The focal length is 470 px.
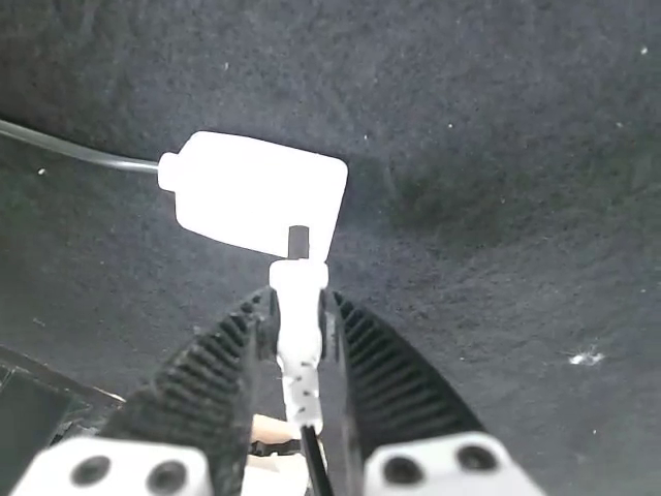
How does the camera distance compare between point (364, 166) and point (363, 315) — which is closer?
point (363, 315)

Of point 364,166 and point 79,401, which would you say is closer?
point 364,166

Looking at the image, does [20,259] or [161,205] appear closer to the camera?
[161,205]

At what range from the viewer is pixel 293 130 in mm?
139

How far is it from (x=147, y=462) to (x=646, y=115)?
0.14 meters

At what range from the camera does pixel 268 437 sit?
0.880 feet

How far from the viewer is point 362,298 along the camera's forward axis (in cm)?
18.1

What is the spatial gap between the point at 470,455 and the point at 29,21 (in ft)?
0.49

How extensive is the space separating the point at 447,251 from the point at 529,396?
0.302 feet

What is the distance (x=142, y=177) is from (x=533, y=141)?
0.12 meters

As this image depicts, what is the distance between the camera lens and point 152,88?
0.447 feet

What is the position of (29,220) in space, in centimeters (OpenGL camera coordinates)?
(-11.1, 0.8, -17.6)

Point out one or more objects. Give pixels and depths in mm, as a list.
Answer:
- white outlet socket (253, 191): 142 mm
- white two-prong plug (300, 341): 119 mm

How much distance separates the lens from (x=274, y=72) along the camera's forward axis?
0.13 meters

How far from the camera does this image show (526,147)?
0.13 m

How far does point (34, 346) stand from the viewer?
232 mm

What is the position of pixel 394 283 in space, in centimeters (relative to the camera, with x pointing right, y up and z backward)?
(2.6, -1.6, -17.4)

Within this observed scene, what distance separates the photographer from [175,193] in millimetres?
159
